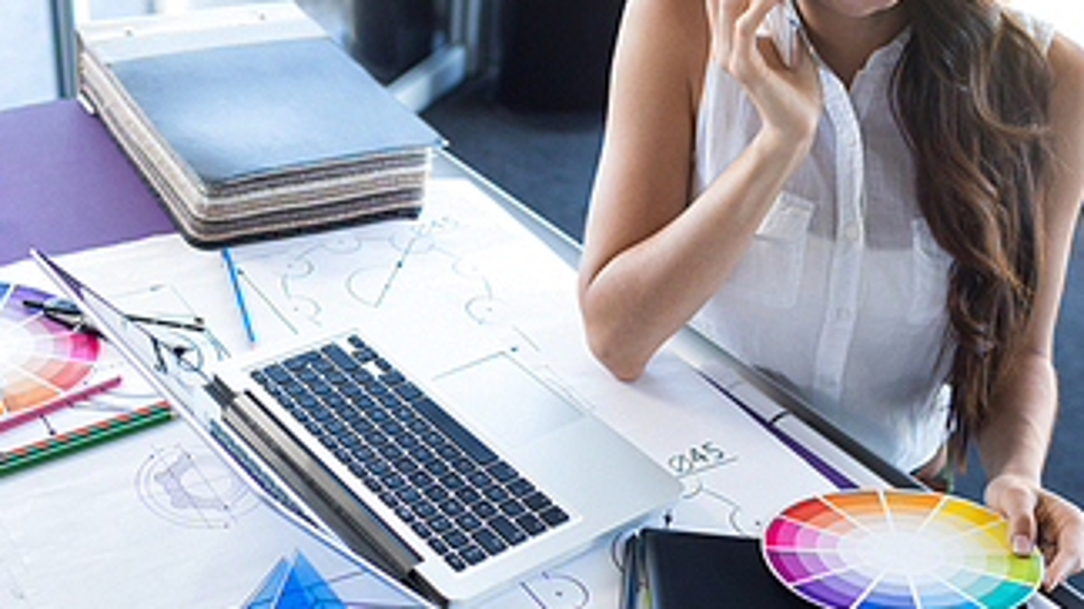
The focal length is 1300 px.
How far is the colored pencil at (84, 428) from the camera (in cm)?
104.5
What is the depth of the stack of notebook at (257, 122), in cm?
139.5
